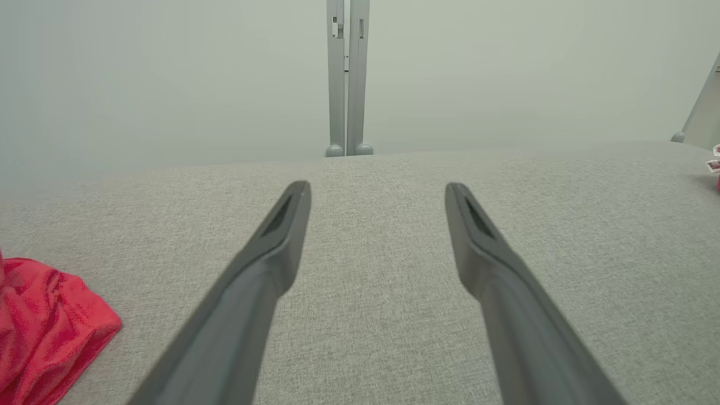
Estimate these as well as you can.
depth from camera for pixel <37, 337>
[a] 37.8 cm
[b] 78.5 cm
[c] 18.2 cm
c
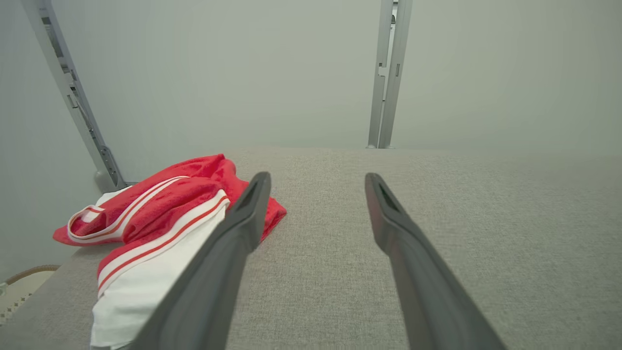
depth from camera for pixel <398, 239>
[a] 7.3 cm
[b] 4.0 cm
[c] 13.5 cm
a
